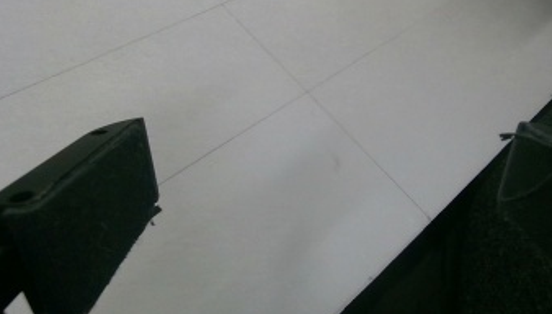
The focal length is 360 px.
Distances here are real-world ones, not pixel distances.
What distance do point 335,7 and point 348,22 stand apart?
0.054ft

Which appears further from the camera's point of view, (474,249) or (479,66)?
(479,66)

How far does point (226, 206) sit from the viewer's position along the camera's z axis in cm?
18.6

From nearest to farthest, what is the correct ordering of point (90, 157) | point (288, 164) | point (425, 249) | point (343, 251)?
point (90, 157), point (343, 251), point (288, 164), point (425, 249)

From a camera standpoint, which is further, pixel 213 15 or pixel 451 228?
pixel 213 15

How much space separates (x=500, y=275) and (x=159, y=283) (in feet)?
0.618

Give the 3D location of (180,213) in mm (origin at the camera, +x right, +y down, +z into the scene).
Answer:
(-48, 28, 182)

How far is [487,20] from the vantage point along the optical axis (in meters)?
0.277

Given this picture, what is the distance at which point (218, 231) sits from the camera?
0.180m

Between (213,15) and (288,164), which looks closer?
(288,164)

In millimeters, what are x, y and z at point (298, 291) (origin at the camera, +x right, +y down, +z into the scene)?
(11, 65, 169)

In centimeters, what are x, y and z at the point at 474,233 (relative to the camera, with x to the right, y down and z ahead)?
(12.9, 4.9, 21.9)

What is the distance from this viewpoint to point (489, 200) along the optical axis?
8.56 inches

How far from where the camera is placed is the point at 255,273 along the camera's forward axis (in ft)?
0.563

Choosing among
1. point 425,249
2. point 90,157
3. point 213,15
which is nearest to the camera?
point 90,157

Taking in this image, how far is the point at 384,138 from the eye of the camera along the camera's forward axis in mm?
215

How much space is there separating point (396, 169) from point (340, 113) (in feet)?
0.159

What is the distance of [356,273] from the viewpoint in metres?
0.176

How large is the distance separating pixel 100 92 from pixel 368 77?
0.165 meters

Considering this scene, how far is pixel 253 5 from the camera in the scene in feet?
0.842

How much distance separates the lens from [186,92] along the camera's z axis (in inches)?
8.54

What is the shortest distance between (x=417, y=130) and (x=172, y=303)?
0.171m

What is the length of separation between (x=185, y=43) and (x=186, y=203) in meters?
0.109
